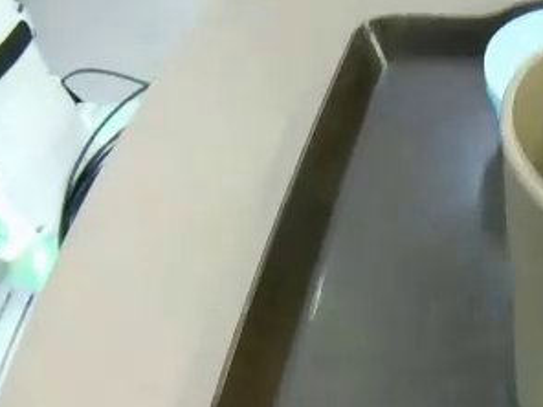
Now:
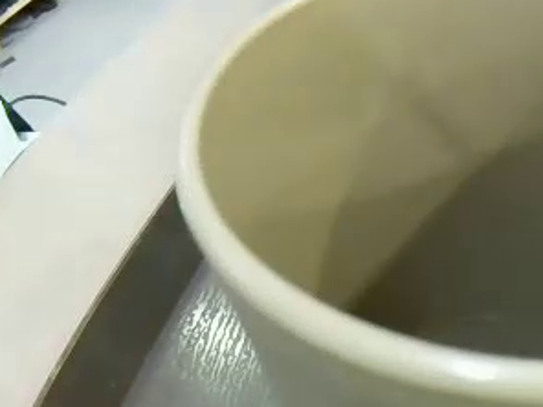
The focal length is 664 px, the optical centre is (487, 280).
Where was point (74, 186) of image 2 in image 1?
[186, 153]
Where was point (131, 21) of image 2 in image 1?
out of view
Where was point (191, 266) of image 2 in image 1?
[323, 211]
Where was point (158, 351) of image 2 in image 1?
[311, 281]
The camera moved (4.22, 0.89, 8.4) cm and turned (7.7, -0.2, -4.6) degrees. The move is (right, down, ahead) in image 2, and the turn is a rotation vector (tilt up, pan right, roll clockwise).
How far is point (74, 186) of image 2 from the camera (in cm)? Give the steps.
Same point in image 1: (186, 153)
Lens distortion: too large to triangulate
Depth by eye: about 31.6 cm
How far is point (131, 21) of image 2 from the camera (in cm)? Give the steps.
Same point in image 1: out of view, so can't triangulate
Depth by eye: about 235.8 cm
